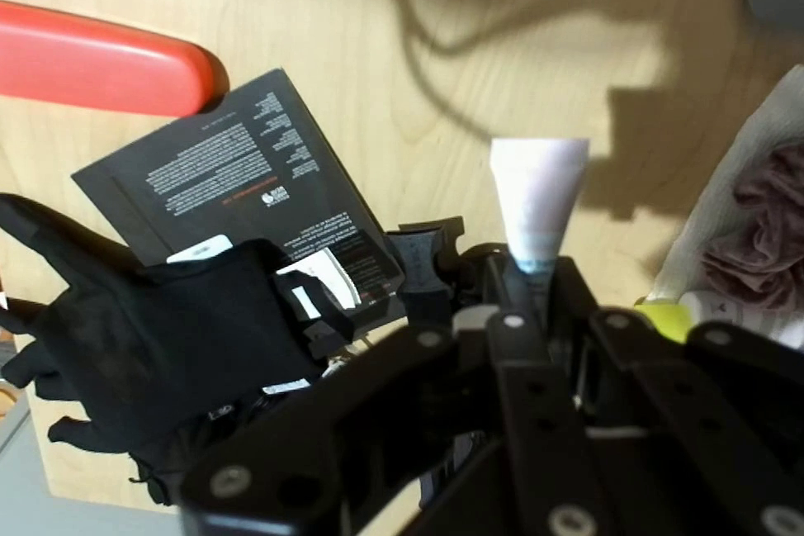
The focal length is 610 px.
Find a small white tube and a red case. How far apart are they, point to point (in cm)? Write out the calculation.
Small white tube: pixel (537, 191), depth ≈ 15.8 cm
Red case: pixel (83, 59), depth ≈ 27.3 cm
Difference in the image plane ≈ 19.6 cm
Depth difference = 27.3 - 15.8 = 11.5 cm
Distance = sqrt(difference in the image plane^2 + depth difference^2) = sqrt(19.6^2 + 11.5^2) = 22.7 cm
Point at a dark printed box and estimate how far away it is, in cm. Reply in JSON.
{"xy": [249, 191], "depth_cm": 31.9}
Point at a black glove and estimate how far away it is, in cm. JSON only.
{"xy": [200, 348], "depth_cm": 33.7}
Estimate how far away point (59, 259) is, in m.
0.332
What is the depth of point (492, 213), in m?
0.330
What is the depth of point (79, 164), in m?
0.322
